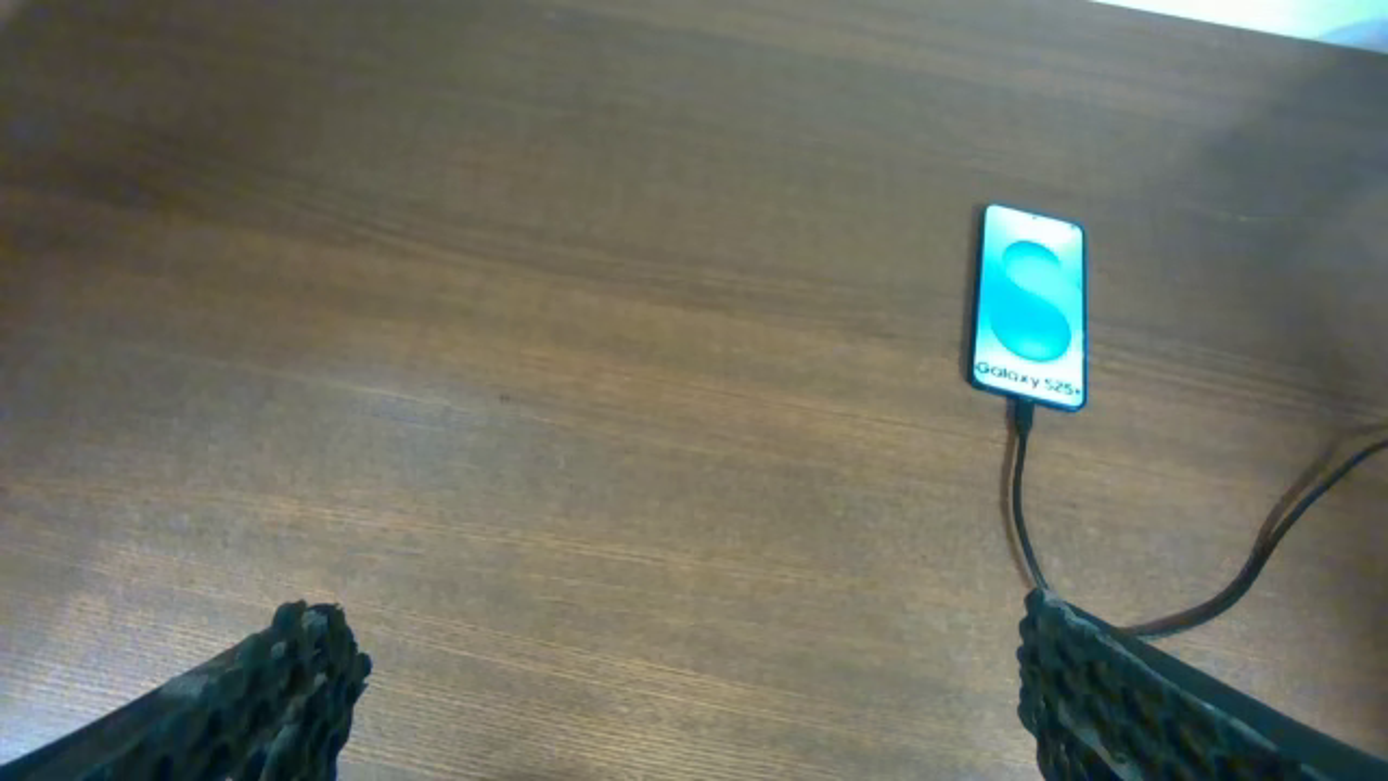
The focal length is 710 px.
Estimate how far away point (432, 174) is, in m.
0.487
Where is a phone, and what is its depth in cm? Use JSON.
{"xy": [1029, 361], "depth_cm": 45.9}
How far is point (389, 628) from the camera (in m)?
0.357
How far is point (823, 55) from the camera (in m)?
0.583
